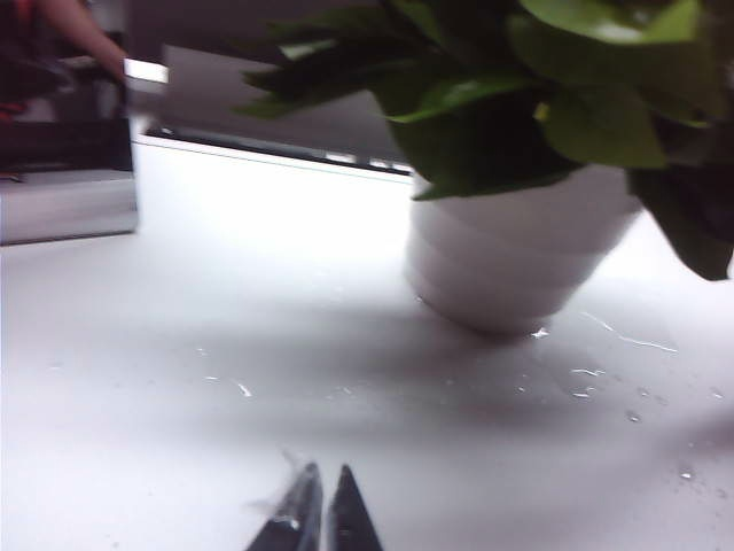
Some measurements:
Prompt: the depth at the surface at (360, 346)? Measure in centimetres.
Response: 30.8 centimetres.

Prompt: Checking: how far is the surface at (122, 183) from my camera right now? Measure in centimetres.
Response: Somewhere near 33.7 centimetres.

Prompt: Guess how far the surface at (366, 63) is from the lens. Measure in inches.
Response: 9.4 inches, roughly.

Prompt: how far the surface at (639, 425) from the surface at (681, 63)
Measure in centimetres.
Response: Somewhere around 22.5 centimetres.

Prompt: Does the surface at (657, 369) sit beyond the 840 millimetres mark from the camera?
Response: No

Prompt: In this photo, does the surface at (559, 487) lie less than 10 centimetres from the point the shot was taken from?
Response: No

